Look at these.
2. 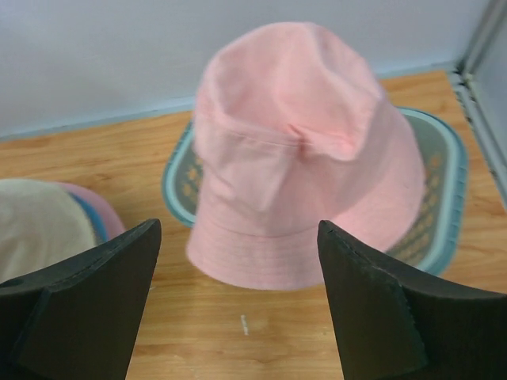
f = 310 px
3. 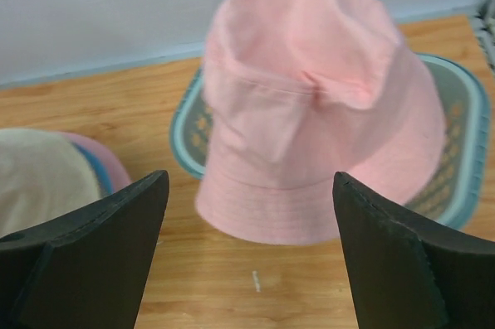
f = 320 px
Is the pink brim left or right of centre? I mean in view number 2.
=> left
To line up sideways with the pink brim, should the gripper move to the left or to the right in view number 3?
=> left
